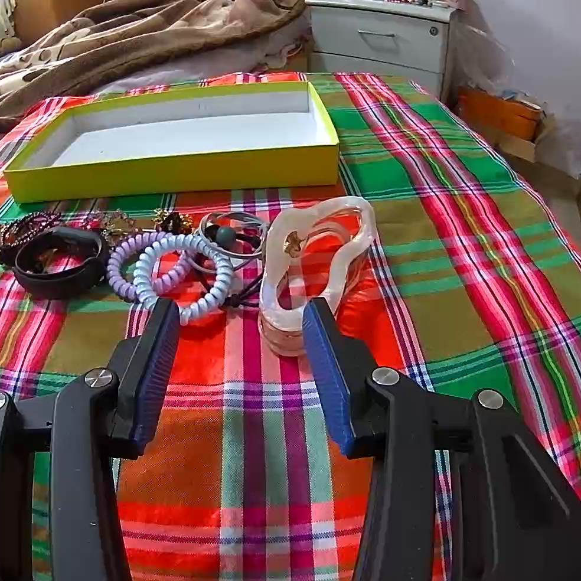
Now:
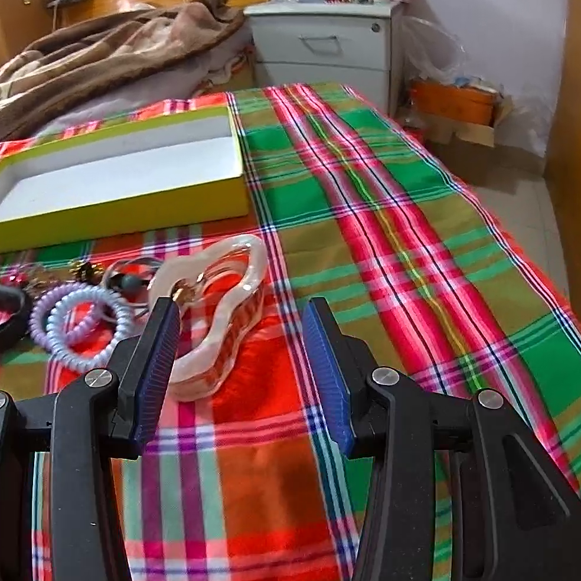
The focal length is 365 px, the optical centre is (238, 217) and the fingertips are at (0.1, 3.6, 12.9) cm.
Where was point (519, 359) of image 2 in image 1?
out of view
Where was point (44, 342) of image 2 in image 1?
[125, 290]
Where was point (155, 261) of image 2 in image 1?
[249, 217]
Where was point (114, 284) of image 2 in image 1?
[208, 235]
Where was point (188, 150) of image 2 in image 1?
[267, 119]
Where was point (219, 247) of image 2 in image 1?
[327, 206]
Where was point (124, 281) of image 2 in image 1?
[218, 233]
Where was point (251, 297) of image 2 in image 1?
[361, 255]
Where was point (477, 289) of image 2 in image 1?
[545, 275]
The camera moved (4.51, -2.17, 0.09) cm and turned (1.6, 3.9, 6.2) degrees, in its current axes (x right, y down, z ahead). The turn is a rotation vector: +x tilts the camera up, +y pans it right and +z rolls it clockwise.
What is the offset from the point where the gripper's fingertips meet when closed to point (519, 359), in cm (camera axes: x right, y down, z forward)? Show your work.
Same point in image 1: out of view, so can't triangulate
Estimated depth ~ 13.8 cm
Right of the camera ~ 14.9 cm
Down from the camera ~ 7.5 cm
From the fingertips = (right, down, depth) - fingertips = (14.9, 7.5, 13.8) - (0.1, 3.6, 12.9) = (14.8, 3.9, 0.9) cm
Between the fingers? no
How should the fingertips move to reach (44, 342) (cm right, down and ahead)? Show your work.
Same point in image 1: (125, 290)
Lens distortion: too large to triangulate
Estimated depth ~ 18.5 cm
Right of the camera ~ -11.5 cm
Down from the camera ~ 7.5 cm
From the fingertips = (right, down, depth) - fingertips = (-11.5, 7.5, 18.5) - (0.1, 3.6, 12.9) = (-11.6, 3.9, 5.6) cm
Between the fingers? no
